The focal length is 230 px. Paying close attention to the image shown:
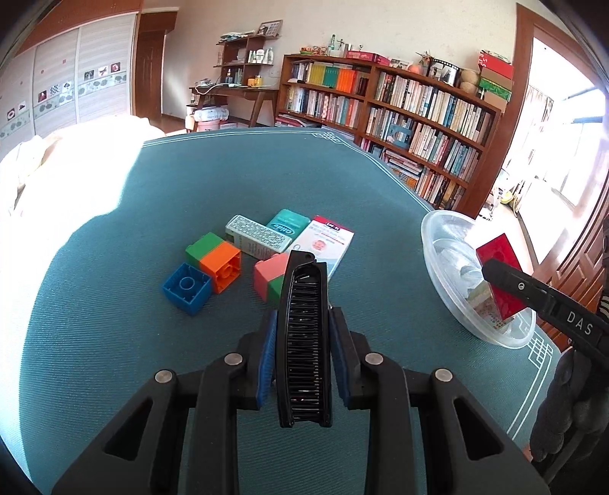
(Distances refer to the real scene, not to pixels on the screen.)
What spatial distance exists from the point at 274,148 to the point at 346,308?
0.361m

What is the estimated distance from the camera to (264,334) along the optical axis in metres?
0.095

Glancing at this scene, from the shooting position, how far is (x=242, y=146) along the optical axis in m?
0.424

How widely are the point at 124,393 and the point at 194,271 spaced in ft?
0.387

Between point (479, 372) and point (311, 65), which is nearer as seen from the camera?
point (479, 372)

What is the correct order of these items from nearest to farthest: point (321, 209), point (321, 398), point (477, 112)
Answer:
point (321, 398) → point (321, 209) → point (477, 112)

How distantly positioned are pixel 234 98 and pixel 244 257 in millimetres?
2770

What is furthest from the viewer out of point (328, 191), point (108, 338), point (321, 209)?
point (328, 191)

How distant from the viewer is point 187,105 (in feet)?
7.614

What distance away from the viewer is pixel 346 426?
130mm

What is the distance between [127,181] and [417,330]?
450 mm

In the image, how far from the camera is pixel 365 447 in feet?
0.388

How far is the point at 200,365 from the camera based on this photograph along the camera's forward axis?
14.5 cm

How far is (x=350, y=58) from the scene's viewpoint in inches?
42.52

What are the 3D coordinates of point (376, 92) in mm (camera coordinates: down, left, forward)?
(-1041, -488, 1189)

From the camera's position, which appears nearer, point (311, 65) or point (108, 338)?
point (108, 338)

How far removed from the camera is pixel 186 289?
0.538 feet

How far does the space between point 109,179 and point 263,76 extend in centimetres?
225.9

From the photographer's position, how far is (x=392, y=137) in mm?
1279

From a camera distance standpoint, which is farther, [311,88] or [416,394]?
[311,88]

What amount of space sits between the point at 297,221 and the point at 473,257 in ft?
0.922

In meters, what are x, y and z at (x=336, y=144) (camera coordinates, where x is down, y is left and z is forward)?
(-0.265, -0.087, 0.518)

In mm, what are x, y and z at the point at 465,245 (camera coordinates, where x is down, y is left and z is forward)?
(-14, -264, 308)
